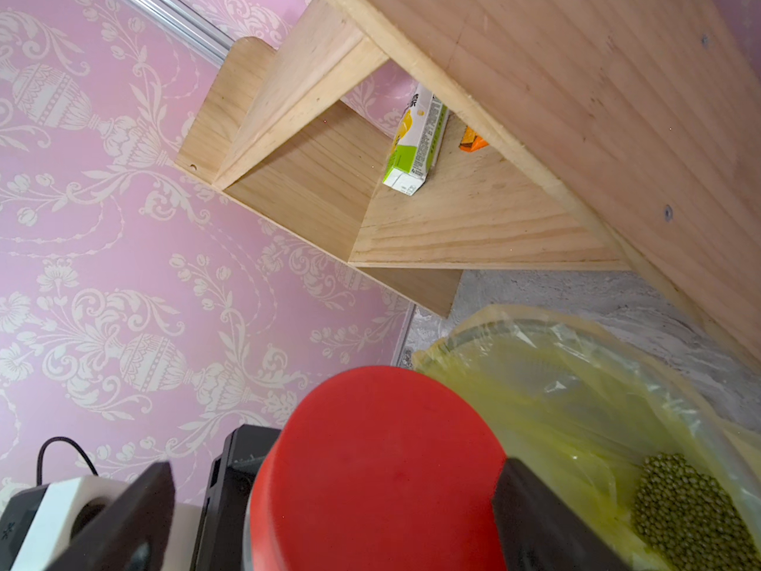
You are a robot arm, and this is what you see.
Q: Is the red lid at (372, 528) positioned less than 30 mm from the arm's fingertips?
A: yes
